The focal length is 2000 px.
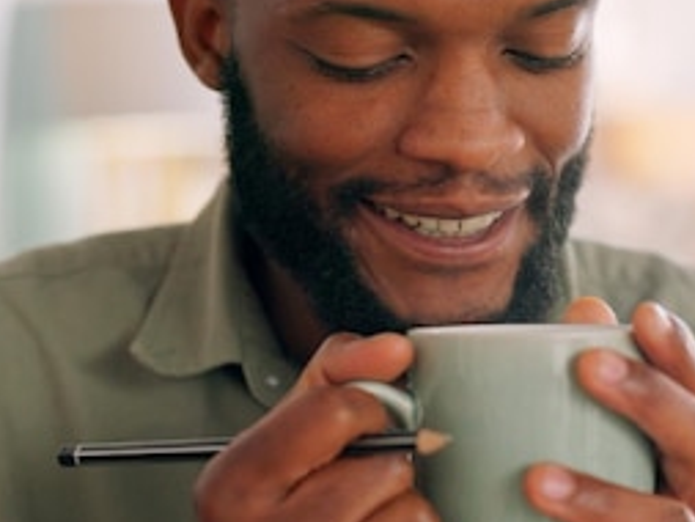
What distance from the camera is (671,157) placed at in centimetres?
622

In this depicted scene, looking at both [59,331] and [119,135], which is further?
[119,135]

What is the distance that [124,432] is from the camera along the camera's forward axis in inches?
43.0

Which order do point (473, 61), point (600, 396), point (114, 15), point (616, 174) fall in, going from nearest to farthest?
point (600, 396) → point (473, 61) → point (114, 15) → point (616, 174)

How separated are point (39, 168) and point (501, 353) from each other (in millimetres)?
3978

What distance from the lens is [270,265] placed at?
3.65ft

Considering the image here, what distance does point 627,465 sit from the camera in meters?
0.75

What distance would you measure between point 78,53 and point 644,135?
2.36 m

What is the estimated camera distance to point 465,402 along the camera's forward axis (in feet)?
2.41

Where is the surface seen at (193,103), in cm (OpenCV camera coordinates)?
(-35, -36, 457)

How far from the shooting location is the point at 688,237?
21.2 feet

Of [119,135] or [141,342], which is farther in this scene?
[119,135]

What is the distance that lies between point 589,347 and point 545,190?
209mm

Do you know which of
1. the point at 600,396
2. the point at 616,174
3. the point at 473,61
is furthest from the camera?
the point at 616,174

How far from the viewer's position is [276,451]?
2.43 feet

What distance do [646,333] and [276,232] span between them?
11.5 inches

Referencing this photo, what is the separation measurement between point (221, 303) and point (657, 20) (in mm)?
5829

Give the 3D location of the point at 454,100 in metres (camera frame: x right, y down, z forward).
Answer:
(0.05, -0.07, 0.88)

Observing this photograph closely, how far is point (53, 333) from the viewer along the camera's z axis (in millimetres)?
1106

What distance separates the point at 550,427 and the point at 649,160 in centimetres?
561

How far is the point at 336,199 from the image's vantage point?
934 millimetres

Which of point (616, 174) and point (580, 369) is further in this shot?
point (616, 174)

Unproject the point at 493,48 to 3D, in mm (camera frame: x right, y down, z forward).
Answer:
(65, -95, 885)
